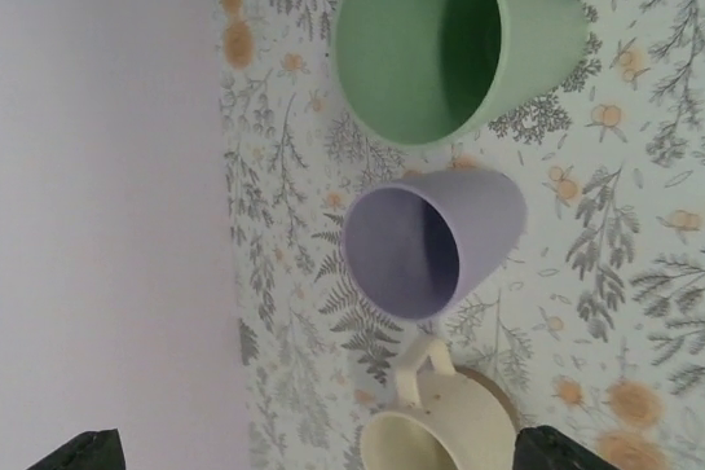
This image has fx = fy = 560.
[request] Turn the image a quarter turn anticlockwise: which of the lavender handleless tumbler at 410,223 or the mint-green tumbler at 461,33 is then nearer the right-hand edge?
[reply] the lavender handleless tumbler
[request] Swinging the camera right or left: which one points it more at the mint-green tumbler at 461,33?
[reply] right
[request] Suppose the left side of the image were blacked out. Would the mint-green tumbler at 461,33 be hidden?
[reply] no
